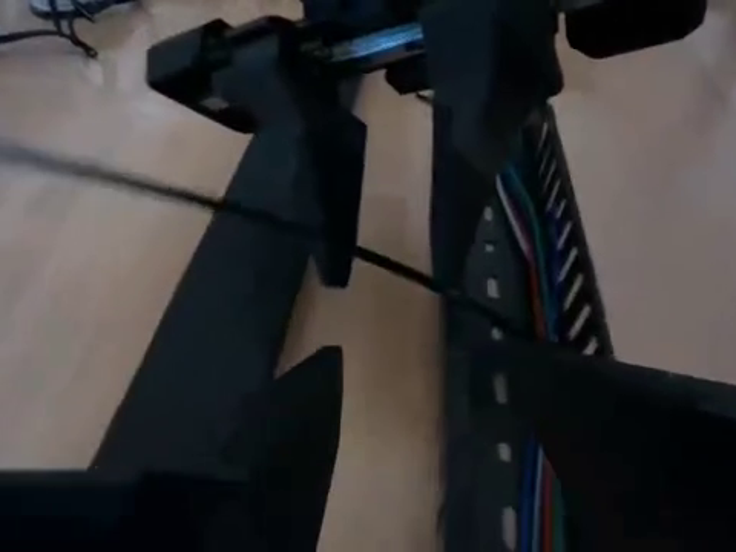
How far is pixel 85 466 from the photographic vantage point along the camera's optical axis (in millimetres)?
173

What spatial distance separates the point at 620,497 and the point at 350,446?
4.64 inches

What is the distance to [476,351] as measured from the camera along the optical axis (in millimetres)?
189

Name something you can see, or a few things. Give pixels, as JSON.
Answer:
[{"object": "cables", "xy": [531, 252]}]

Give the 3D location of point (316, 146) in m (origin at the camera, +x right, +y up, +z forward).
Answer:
(-0.016, 0.042, 0.162)

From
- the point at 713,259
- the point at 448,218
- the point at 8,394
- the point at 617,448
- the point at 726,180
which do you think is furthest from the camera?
the point at 726,180

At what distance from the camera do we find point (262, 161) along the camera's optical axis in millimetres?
264

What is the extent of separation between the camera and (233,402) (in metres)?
0.179

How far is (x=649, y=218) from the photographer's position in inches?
9.71

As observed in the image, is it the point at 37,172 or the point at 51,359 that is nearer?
the point at 51,359

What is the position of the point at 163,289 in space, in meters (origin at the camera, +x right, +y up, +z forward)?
(-0.090, -0.006, 0.223)

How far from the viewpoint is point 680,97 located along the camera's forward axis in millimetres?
317

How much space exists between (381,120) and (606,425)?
260 mm

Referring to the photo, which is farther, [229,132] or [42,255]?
[229,132]

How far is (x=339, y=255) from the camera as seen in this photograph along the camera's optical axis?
0.152 m

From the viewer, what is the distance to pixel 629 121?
30.0 cm

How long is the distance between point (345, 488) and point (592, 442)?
10.9 centimetres

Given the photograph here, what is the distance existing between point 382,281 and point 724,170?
211mm
